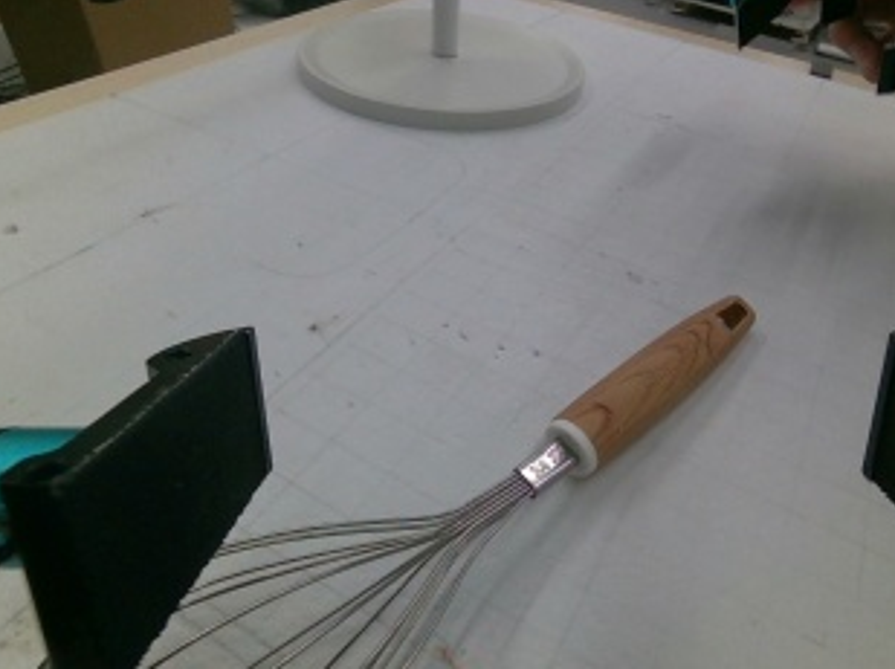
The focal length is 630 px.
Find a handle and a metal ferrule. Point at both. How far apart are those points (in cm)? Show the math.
Handle: pixel (603, 421), depth ≈ 20.4 cm
Metal ferrule: pixel (551, 461), depth ≈ 19.7 cm
Gap in the image plane ≈ 2.1 cm
Depth gap = 20.4 - 19.7 = 0.7 cm
Straight-line distance = √(gap in the image plane² + depth gap²) = √(2.1² + 0.7²) = 2.2 cm
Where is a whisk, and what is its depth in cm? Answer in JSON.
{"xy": [415, 551], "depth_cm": 18.6}
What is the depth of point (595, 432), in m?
0.200
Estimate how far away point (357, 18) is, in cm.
50.8
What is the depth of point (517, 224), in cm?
32.6
